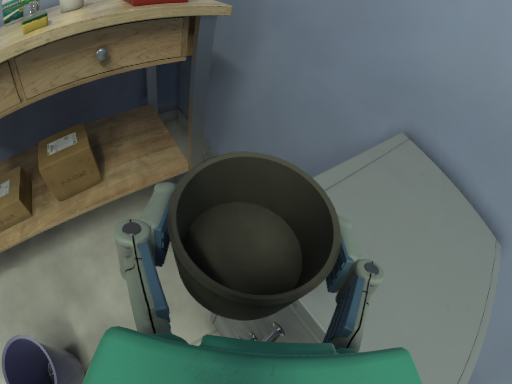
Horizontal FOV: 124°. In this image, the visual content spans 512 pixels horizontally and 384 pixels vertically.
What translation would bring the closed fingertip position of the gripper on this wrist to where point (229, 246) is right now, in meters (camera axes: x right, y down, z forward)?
(-0.015, 0.016, 0.017)

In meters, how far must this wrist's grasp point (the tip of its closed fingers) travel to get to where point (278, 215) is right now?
0.042

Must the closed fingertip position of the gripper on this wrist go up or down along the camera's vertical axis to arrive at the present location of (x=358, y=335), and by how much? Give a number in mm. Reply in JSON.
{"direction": "down", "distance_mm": 32}

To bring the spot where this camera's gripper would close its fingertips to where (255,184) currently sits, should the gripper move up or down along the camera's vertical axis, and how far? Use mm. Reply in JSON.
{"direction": "up", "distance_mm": 22}

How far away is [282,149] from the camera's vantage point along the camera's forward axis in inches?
31.21

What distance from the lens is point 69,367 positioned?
17.85 inches

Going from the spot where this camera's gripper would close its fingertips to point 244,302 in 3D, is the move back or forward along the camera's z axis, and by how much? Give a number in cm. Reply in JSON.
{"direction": "back", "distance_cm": 4.4}

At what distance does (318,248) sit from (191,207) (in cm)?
7.6

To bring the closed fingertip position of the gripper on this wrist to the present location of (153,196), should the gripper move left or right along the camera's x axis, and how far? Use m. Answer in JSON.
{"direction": "left", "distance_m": 0.048}

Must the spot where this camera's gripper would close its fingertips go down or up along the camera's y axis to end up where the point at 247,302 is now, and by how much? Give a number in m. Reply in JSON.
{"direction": "down", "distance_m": 0.024}

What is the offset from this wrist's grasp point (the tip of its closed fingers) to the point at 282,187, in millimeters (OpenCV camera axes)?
(18, -20, 20)

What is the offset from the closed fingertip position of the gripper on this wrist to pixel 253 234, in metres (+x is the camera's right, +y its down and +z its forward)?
(0.000, 0.010, 0.026)

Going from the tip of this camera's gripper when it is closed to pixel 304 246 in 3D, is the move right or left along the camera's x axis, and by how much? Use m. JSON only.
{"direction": "right", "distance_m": 0.032}

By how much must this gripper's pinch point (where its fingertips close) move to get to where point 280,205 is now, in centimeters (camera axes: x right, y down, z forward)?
(1.8, -0.8, 3.1)

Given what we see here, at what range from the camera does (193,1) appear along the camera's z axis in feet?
1.539

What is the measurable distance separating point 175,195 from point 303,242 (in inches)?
3.40

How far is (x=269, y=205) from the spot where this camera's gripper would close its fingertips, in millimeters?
40

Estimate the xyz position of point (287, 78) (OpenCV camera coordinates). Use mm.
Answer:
(94, -340, 647)

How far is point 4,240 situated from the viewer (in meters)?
0.544

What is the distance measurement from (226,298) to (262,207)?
0.091m
